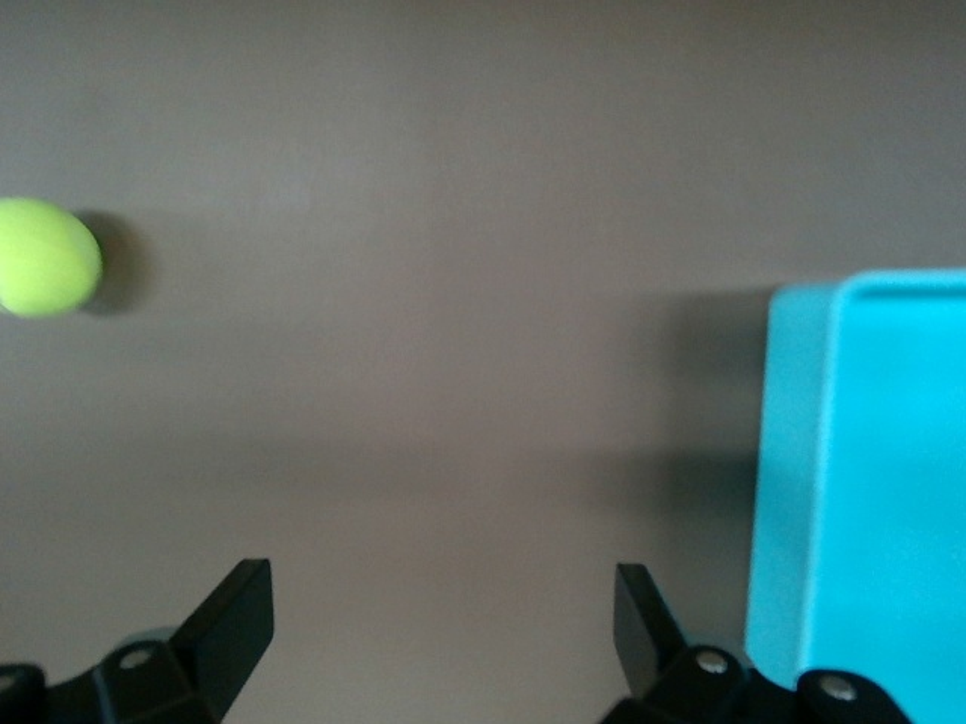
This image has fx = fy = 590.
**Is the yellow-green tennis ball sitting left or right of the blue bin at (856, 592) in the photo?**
left

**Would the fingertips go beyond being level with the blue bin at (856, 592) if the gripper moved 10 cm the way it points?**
no

